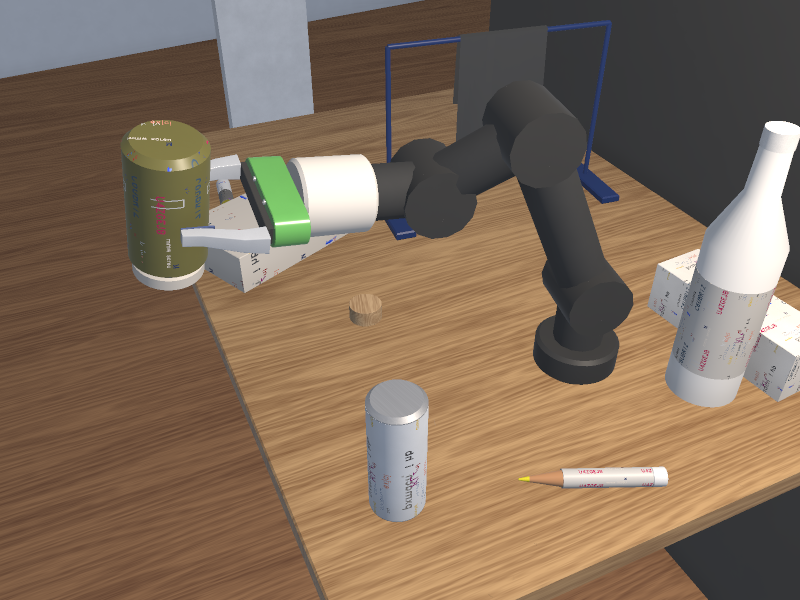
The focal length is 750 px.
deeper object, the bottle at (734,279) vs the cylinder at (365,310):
the cylinder
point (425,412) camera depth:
62 centimetres
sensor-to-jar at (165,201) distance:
59 centimetres
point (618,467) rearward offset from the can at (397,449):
9 centimetres
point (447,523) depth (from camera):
68 centimetres
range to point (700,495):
71 centimetres
